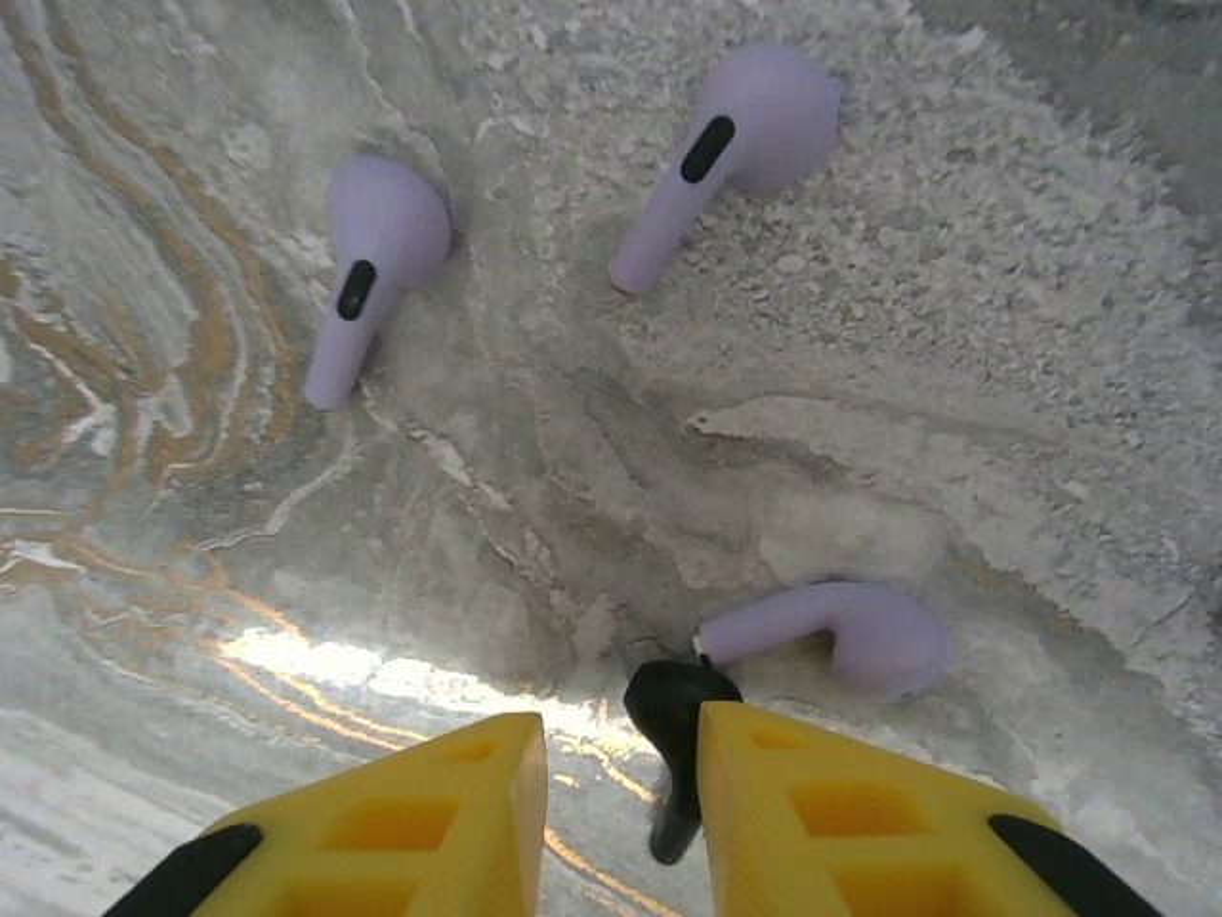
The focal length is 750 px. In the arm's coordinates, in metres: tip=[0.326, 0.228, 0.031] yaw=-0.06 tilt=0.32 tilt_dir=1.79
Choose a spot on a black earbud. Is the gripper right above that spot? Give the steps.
Black earbud: at (669, 726)
Spot straight below the gripper: (629, 696)
Gap right in the picture ≈ 0.005 m
Gap up in the picture ≈ -0.004 m
Picture right, in the arm's axes = (cos(yaw), sin(yaw)) = (cos(-0.06), sin(-0.06)) = (0.998, -0.060)
Picture up, in the arm's axes = (-sin(yaw), cos(yaw)) = (0.060, 0.998)
Move = gap right × picture right + gap up × picture up = 0.005 × (0.998, -0.060) + (-0.004) × (0.060, 0.998) = (0.005, -0.004) m
New position = tip + move = (0.326, 0.228) + (0.005, -0.004) = (0.331, 0.224) m
Length of the move = √(0.005² + (-0.004)²) = 0.006 m
Lined up (within 0.02 m)? 0.006 < 0.02, so yes
